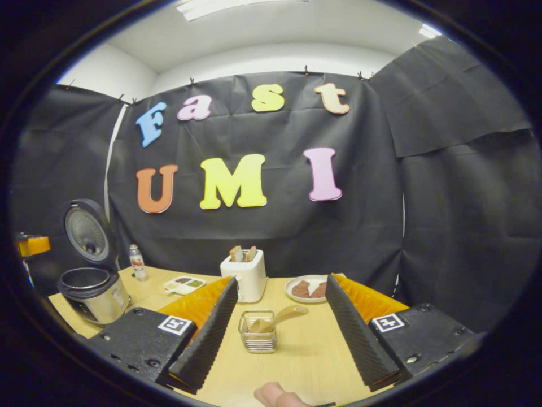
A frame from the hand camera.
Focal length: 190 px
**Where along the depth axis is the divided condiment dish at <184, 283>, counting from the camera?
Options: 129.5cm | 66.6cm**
66.6cm

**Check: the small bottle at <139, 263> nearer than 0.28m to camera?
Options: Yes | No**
No

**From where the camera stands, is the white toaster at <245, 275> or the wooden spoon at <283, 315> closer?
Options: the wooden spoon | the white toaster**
the wooden spoon

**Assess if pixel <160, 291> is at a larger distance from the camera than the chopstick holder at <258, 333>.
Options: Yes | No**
Yes

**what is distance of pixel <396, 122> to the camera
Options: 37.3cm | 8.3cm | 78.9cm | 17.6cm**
78.9cm

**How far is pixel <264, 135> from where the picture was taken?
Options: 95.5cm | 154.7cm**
95.5cm

